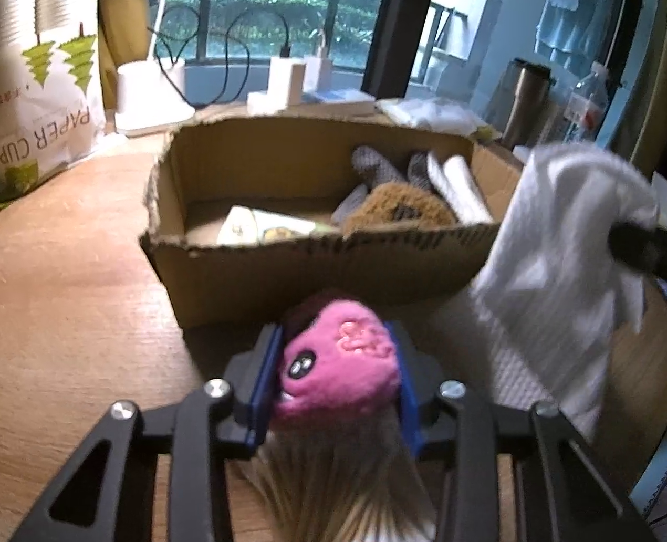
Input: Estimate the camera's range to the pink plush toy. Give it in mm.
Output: 94 millimeters
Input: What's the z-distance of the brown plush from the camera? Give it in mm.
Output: 192 millimeters
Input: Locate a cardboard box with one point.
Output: <313, 245>
